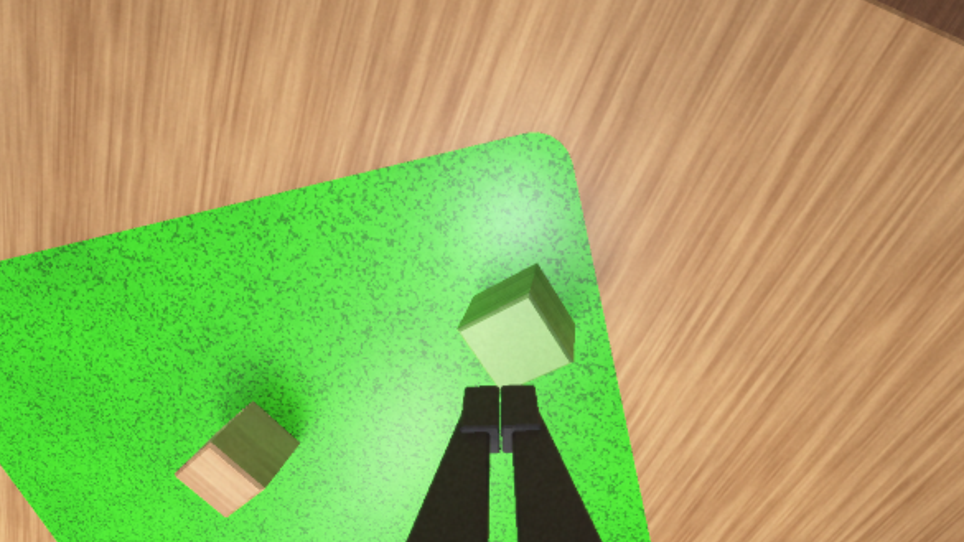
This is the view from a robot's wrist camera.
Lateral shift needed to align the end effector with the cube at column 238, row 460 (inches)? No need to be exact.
Should be 5 inches to the left.
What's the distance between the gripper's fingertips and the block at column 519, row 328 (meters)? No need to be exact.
Close to 0.05 meters.
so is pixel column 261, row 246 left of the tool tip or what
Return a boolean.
True
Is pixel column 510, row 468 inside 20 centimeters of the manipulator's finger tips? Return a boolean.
True
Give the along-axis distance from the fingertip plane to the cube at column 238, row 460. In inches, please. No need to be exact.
Roughly 3 inches.
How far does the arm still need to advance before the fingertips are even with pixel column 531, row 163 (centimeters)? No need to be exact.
Around 8 centimeters forward.
